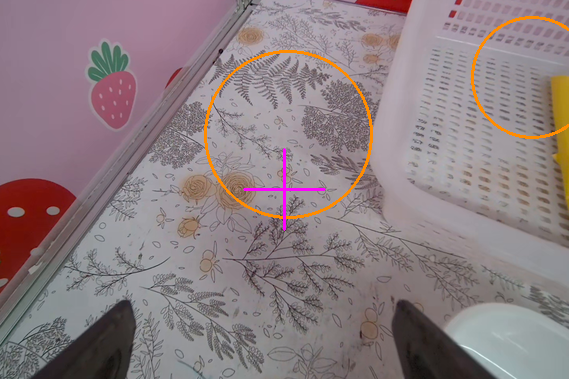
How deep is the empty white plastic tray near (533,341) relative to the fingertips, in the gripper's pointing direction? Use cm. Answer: About 2.6 cm.
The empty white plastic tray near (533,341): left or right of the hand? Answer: Right.
